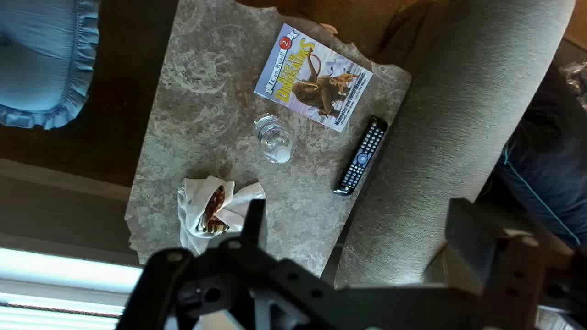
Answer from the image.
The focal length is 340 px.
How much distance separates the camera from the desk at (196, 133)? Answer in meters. 0.739 meters
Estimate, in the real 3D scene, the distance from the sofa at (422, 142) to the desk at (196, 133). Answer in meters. 0.501 meters
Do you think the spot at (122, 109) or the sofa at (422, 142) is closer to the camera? The sofa at (422, 142)
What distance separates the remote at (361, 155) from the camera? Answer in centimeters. 83.2 centimeters
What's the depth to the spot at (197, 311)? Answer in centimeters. 11.3 centimeters
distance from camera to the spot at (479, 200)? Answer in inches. 36.8 inches
